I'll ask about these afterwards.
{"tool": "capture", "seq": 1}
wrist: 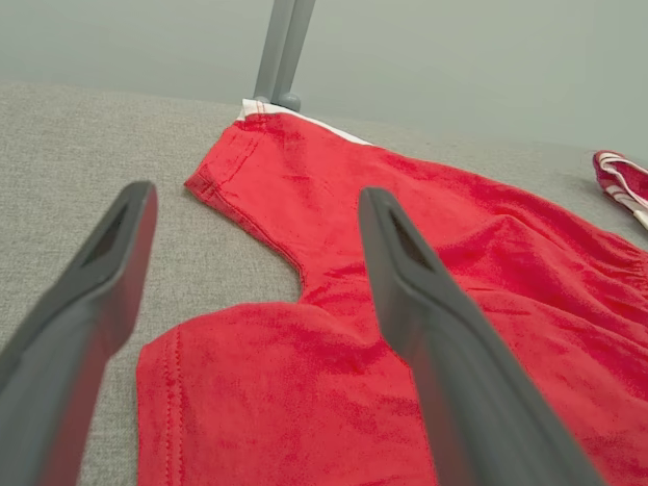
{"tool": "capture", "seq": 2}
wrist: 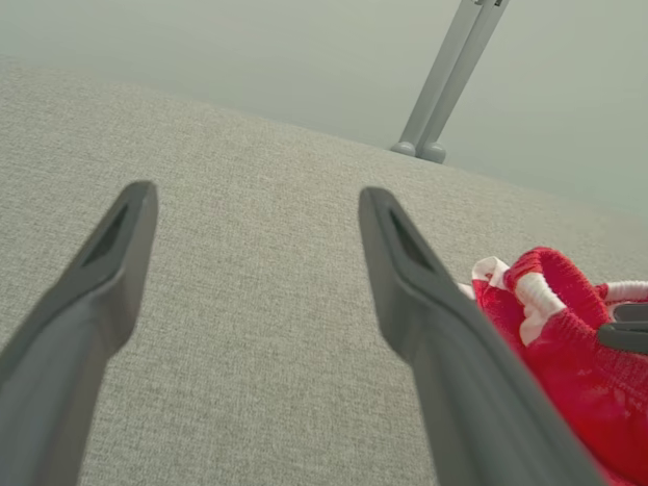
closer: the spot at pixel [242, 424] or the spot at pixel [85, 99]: the spot at pixel [242, 424]
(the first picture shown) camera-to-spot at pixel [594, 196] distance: 47.9 cm
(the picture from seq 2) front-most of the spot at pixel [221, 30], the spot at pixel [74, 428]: the spot at pixel [74, 428]
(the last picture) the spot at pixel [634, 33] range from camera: 72.7 cm
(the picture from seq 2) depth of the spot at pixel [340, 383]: 24.8 cm
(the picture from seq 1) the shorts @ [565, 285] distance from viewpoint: 30.7 cm
